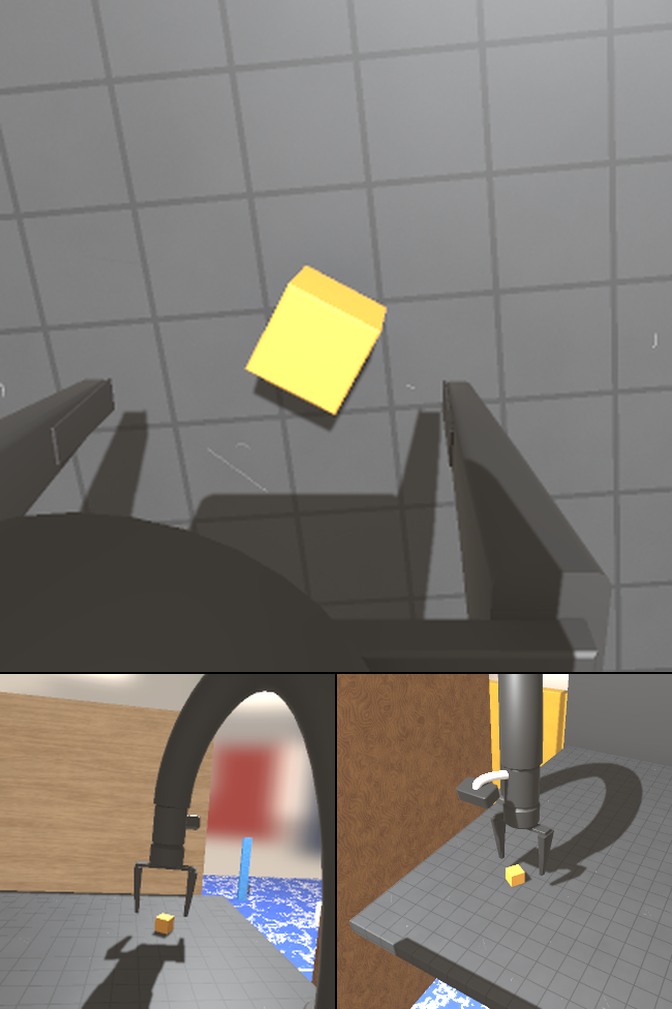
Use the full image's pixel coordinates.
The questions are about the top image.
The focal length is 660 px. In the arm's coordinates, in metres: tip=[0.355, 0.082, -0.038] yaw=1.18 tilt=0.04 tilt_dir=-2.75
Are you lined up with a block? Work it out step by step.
Block: at (316, 340)
Going straight down, the gripper lands at: (284, 383)
Gap right in the image: about 0.009 m
Gap up in the image: about 0.012 m
Image right, in the arm's axes = (cos(yaw), sin(yaw)) = (cos(1.18), sin(1.18)) = (0.381, 0.925)
Image up, in the arm's axes = (-sin(yaw), cos(yaw)) = (-0.925, 0.381)
Move = gap right * image right + gap up * image up = 0.009 * (0.381, 0.925) + 0.012 * (-0.925, 0.381) = (-0.008, 0.013) m
New position = tip + move = (0.355, 0.082) + (-0.008, 0.013) = (0.347, 0.095) m
Length of the move = sqrt((-0.008)^2 + 0.013^2) = 0.015 m
Lined up (within 0.02 m)? 0.015 < 0.02, so yes
